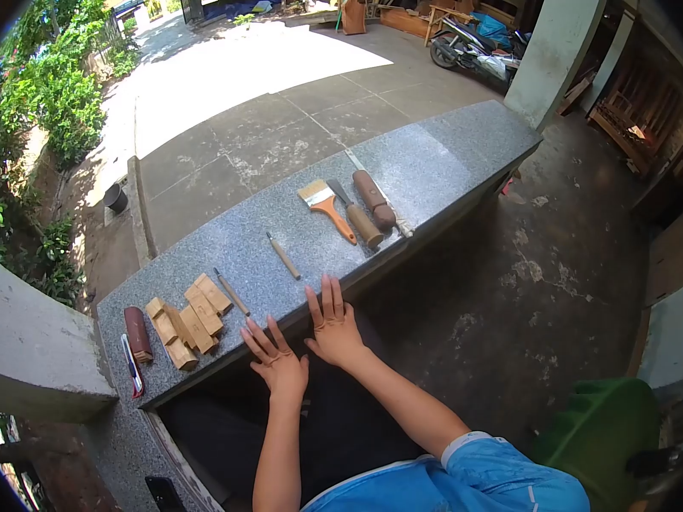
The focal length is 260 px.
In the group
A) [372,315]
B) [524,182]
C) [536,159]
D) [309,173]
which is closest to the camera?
[309,173]

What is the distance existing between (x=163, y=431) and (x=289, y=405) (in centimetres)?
33.9

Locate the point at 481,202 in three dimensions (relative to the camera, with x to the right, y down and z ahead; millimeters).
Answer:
(803, -310, 1342)

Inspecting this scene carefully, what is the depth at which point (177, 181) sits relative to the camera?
5.601ft

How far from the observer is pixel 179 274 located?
49.5 centimetres

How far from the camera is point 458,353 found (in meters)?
1.007

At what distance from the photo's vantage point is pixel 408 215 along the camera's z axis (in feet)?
1.885

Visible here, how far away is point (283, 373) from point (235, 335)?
0.373ft

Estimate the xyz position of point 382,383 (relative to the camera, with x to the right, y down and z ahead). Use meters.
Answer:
(0.064, 0.204, 0.384)

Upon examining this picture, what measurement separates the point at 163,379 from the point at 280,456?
0.907ft

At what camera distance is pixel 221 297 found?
46.5 cm

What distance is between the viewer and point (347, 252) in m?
0.531

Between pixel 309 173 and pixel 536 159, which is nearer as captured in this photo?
pixel 309 173

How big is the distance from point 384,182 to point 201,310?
0.498 m

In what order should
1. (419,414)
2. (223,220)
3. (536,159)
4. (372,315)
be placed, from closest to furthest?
1. (419,414)
2. (223,220)
3. (372,315)
4. (536,159)

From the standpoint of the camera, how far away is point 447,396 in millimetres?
916

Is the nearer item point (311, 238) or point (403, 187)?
point (311, 238)

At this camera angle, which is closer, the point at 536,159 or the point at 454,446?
the point at 454,446

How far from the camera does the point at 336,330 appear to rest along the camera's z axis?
0.478 metres

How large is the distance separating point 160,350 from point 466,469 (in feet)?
1.875

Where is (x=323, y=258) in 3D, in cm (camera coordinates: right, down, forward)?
(-3.6, 0.5, 52.1)

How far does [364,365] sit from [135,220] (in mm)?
1790

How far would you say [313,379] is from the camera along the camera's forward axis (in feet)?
1.596
